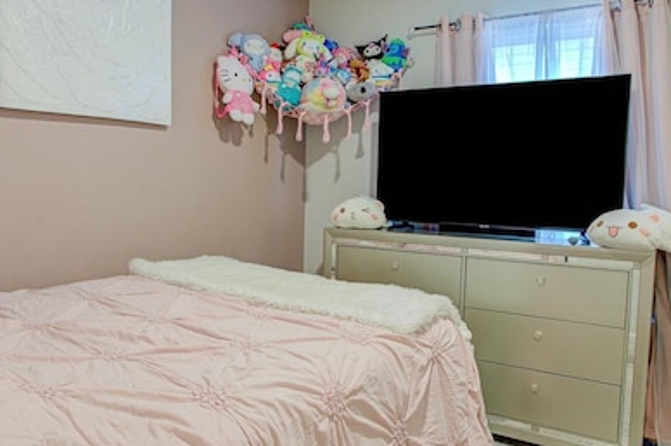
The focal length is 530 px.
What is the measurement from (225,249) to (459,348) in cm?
164

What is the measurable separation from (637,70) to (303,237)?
2148 millimetres

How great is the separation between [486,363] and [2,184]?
2193 millimetres

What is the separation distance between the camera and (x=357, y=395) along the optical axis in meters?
1.32

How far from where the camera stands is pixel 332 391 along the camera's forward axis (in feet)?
4.13

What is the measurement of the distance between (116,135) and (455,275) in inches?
67.1

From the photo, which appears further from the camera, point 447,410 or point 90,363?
point 447,410

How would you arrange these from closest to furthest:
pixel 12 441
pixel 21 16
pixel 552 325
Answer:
1. pixel 12 441
2. pixel 21 16
3. pixel 552 325

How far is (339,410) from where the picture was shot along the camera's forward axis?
4.12ft

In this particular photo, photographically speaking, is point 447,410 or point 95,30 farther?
point 95,30

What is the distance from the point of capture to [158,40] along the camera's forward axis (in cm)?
248

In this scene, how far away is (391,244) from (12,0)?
189 cm

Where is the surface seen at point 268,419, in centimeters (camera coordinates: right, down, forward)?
(-14, 41, 110)

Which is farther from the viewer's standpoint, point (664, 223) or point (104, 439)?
point (664, 223)

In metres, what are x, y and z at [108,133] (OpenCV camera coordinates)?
(-1.02, -0.40, 2.36)

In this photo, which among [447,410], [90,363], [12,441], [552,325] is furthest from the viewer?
[552,325]

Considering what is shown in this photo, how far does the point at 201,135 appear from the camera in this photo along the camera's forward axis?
282cm

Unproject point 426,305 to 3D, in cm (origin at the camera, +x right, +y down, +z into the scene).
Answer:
(31, 28, 180)

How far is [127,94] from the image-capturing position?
2.38 metres

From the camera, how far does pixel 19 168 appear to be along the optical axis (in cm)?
205

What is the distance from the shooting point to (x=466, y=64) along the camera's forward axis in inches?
116

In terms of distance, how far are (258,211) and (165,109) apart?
895 mm

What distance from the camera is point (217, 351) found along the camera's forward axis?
1391 mm
